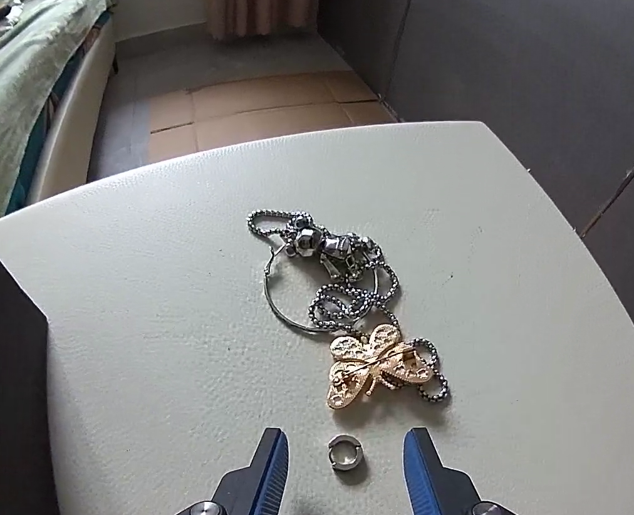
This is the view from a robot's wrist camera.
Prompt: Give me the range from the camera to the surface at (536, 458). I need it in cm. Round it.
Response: About 12 centimetres.

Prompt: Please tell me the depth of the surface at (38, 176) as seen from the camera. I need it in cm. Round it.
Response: About 47 centimetres.

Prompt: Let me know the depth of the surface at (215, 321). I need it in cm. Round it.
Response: About 15 centimetres.

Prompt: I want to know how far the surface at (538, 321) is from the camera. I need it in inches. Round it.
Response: About 6 inches.

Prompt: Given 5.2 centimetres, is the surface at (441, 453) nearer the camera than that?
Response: No.

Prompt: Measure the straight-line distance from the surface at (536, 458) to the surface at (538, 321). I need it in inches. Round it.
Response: About 3 inches.

